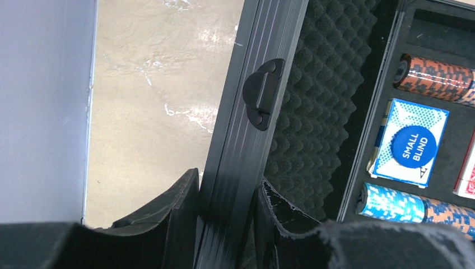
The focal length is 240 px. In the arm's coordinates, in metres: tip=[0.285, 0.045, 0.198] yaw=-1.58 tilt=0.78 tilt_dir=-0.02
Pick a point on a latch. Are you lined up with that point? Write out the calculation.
Latch: pixel (259, 88)
Spot straight below the gripper: (228, 175)
Offset right in the picture ≈ 0.015 m
Offset up in the picture ≈ 0.048 m
Picture right, in the arm's axes = (cos(yaw), sin(yaw)) = (cos(-1.58), sin(-1.58)) = (-0.009, -1.000)
Picture up, in the arm's axes = (-sin(yaw), cos(yaw)) = (1.000, -0.009)
Move = offset right × picture right + offset up × picture up = 0.015 × (-0.009, -1.000) + 0.048 × (1.000, -0.009) = (0.048, -0.015) m
Target = tip + move = (0.285, 0.045) + (0.048, -0.015) = (0.333, 0.030) m
Length of the move = √(0.048² + (-0.015)²) = 0.050 m
Lined up (within 0.02 m)? 0.050 ≥ 0.02, so no
